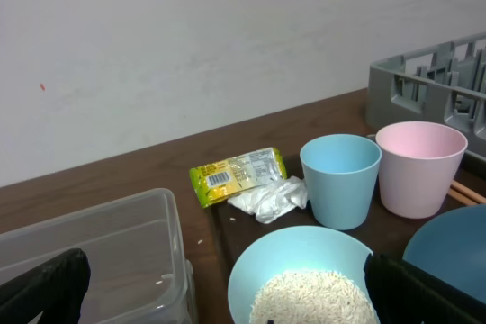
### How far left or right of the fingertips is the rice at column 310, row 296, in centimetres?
6.7 to the right

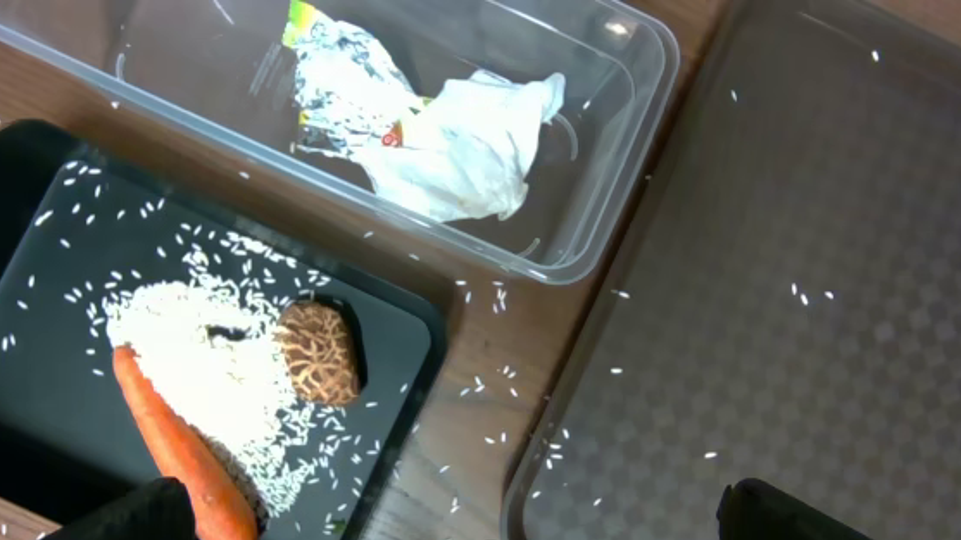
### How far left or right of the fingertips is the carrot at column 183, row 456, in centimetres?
15.5 to the left

